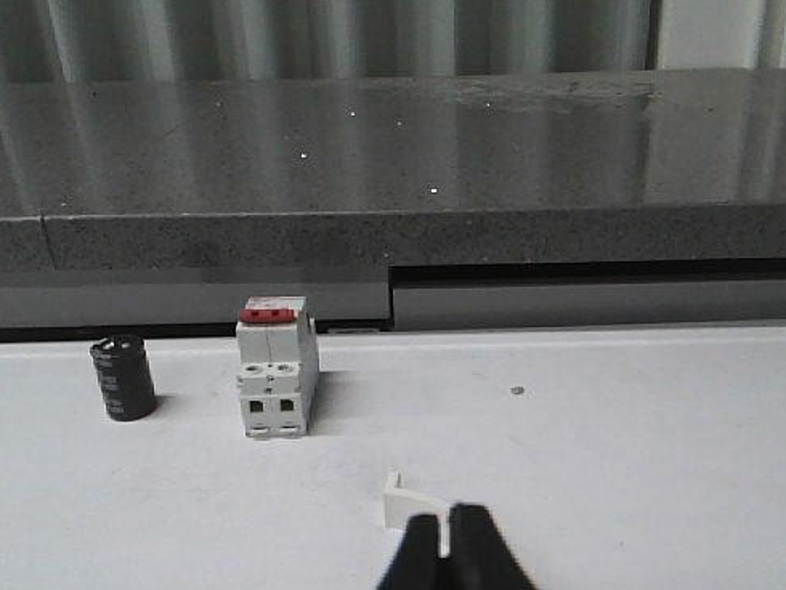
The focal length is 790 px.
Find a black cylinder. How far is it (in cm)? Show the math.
Pixel: (119, 356)
Edges: (114, 337), (137, 419)
Span in pixels = √((137 - 114)² + (419 - 337)²) = 85 px
True span ≈ 5.2 cm
Distance from the camera = focal length · true span / span in pixels = 790 · 5.2 / 85 = 48.3 cm
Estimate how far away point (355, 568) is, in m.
0.371
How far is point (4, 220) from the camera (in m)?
0.530
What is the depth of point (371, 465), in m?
0.442
